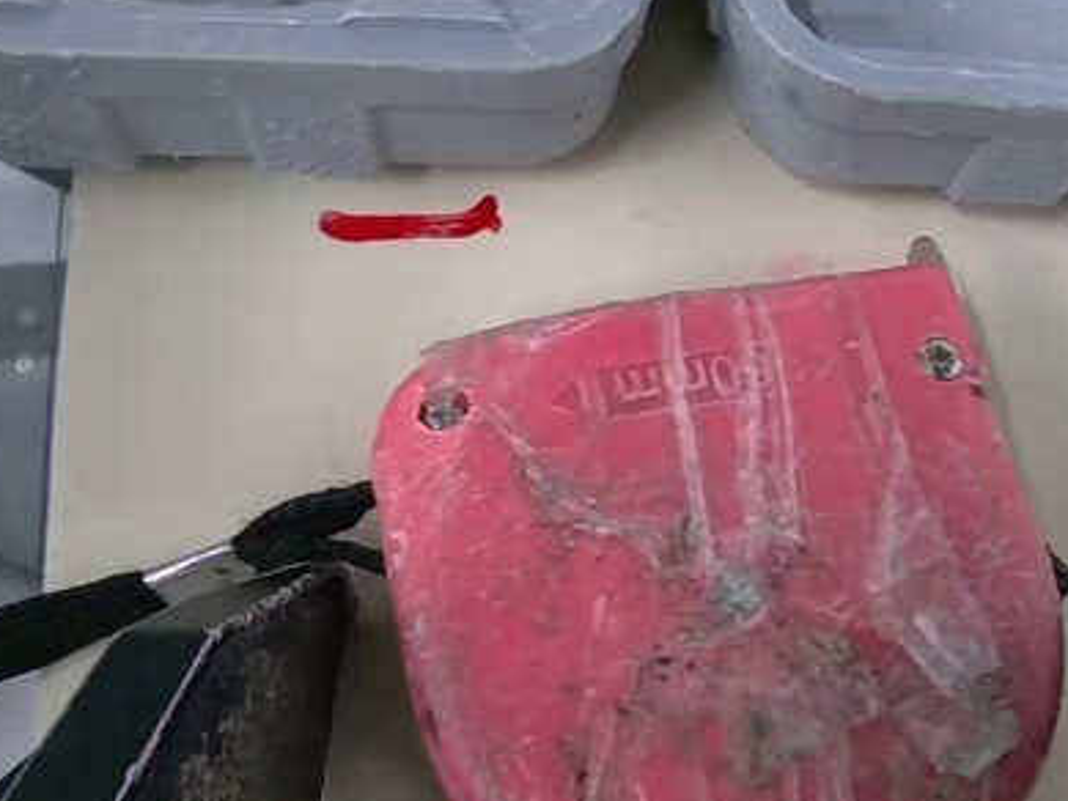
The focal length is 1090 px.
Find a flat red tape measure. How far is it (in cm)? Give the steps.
Position in the image: (715, 673)
Endpoints: (410, 681), (1045, 551)
Size in pixels = √((1045 - 410)² + (681 - 551)²) = 648 px
Real size ≈ 5.4 cm
Distance = focal length · real size / size in pixels = 1090 · 5.4 / 648 = 9.1 cm
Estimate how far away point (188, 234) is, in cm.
11.1
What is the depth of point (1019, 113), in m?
0.109
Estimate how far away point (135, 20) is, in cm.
9.8
